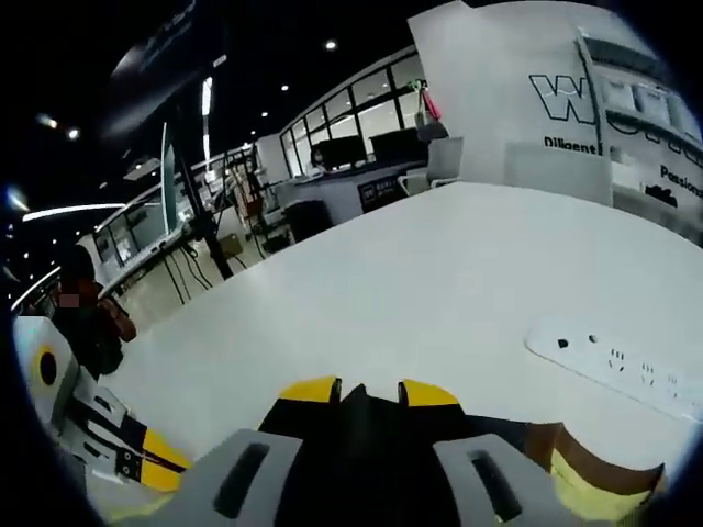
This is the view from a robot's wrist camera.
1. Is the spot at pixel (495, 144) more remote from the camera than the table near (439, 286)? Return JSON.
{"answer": true}
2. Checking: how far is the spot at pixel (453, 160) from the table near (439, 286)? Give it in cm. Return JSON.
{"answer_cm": 176.3}
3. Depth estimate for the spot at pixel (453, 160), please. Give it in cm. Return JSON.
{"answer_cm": 160.7}
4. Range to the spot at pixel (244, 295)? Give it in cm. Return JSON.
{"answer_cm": 33.1}
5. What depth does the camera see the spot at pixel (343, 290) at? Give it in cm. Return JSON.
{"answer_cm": 28.4}
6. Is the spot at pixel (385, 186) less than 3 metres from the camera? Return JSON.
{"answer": true}
